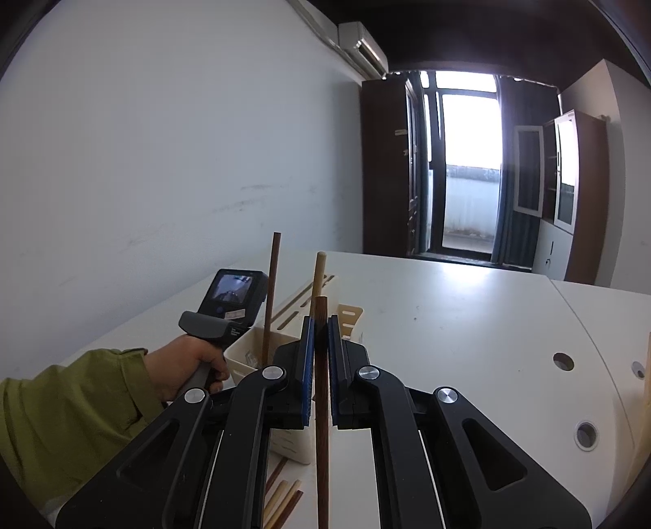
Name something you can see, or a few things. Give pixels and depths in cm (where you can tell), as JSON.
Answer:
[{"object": "holder", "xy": [256, 348], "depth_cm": 23.7}, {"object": "dark brown chopstick", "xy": [322, 448], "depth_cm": 9.8}, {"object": "green sleeve", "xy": [69, 415]}]

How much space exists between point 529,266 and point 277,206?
2.881 metres

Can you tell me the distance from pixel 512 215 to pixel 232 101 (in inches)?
117.01

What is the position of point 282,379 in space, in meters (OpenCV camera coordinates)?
(-0.014, 0.037, 0.075)

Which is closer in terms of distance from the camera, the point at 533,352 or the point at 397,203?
the point at 533,352

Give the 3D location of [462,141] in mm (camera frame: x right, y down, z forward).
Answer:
(1698, -1550, 2511)

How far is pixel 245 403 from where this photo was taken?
6.2 cm

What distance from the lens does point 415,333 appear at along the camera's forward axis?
18.73 inches

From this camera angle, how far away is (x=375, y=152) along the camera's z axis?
2057mm

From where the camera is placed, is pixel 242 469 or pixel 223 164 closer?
pixel 242 469

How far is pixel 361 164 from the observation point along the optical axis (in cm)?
214.5

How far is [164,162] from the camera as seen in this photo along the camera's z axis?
0.641 m

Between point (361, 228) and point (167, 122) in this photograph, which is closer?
point (167, 122)

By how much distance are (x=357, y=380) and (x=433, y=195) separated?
3.279 metres

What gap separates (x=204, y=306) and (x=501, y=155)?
3.209 m

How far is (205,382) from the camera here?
23.3 cm

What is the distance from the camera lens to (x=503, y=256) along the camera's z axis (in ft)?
8.207

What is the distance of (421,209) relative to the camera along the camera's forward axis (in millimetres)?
2829
